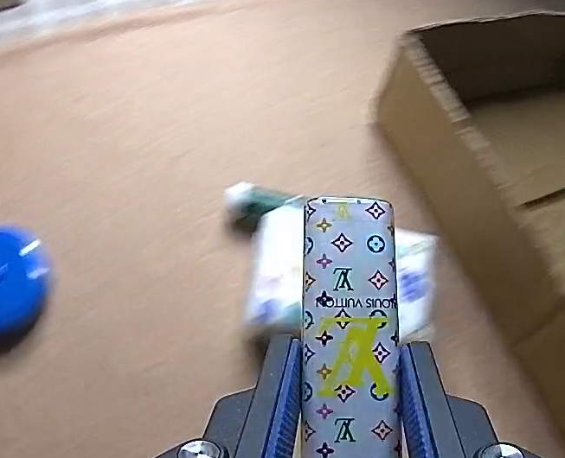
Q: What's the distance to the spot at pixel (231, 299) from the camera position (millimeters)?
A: approximately 235 millimeters
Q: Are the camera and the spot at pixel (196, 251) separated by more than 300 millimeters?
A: no
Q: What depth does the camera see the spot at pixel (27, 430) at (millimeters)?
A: approximately 193 millimeters
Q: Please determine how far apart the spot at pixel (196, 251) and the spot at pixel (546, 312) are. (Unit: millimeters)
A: approximately 157 millimeters
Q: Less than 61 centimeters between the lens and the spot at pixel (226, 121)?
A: yes
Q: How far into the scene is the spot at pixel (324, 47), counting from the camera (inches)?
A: approximately 12.9 inches
